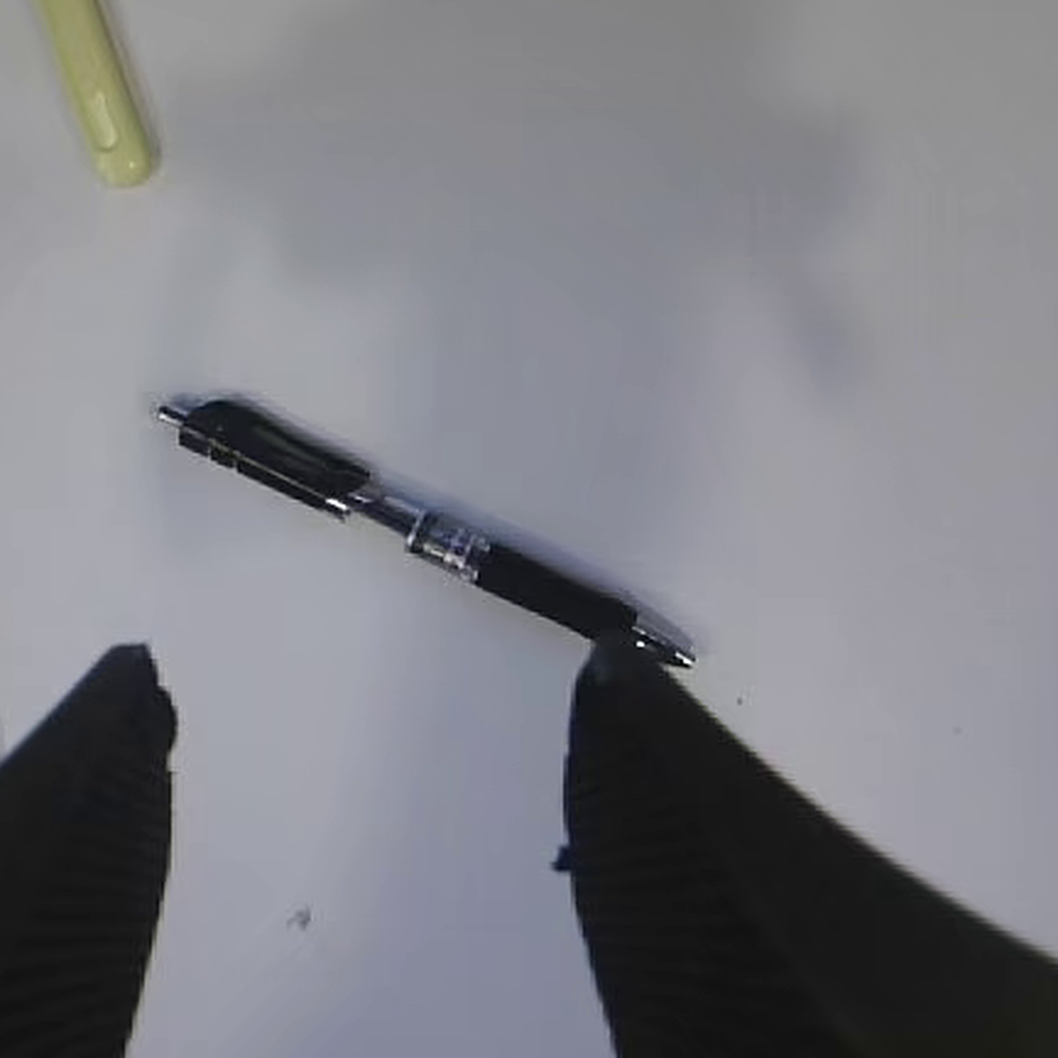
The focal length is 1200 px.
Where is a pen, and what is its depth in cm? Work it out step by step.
Pixel: (226, 432)
Endpoints: (172, 405), (691, 653)
Apparent span = √((691 - 172)² + (653 - 405)²) = 575 px
Physical span ≈ 14.6 cm
Distance = focal length · physical span / apparent span = 1200 · 14.6 / 575 = 30.5 cm
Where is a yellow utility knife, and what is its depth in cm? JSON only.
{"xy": [116, 133], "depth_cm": 31.4}
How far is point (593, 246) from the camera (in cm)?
29.1
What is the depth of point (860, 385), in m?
0.28
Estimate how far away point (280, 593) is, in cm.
31.6
